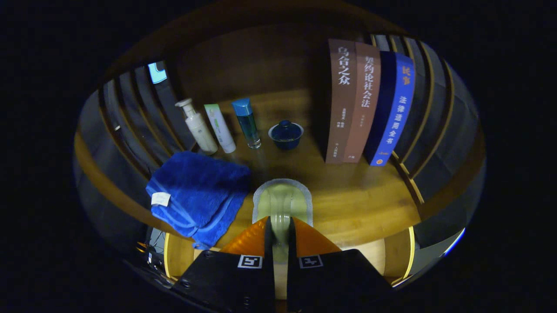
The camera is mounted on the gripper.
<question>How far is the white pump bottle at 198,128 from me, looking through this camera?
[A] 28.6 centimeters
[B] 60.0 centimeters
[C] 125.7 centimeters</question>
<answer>[A]</answer>
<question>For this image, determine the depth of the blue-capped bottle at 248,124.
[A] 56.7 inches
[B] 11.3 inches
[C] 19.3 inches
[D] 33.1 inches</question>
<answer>[B]</answer>
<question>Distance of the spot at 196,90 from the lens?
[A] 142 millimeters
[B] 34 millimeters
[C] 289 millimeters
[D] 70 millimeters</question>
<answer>[C]</answer>
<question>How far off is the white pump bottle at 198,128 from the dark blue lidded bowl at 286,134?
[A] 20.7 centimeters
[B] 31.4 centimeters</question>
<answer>[A]</answer>
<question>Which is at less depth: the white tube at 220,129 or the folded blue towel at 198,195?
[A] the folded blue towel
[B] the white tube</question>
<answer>[A]</answer>
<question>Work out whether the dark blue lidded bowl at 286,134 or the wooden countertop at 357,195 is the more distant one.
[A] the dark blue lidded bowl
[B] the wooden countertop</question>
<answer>[A]</answer>
